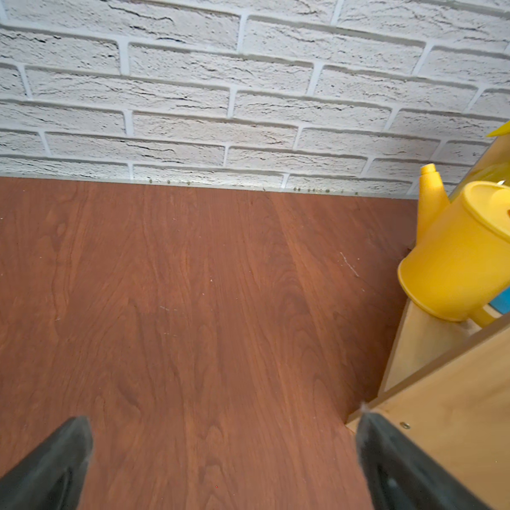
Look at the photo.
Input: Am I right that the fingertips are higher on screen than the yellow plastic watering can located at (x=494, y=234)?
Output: No.
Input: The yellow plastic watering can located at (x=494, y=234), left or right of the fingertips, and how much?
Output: Best guess: 24.6 cm to the right.
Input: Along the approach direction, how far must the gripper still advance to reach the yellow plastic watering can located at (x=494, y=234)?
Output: 18.2 cm ahead.
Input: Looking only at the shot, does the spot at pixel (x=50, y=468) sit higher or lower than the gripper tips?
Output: The spot at pixel (x=50, y=468) is lower in the shot.
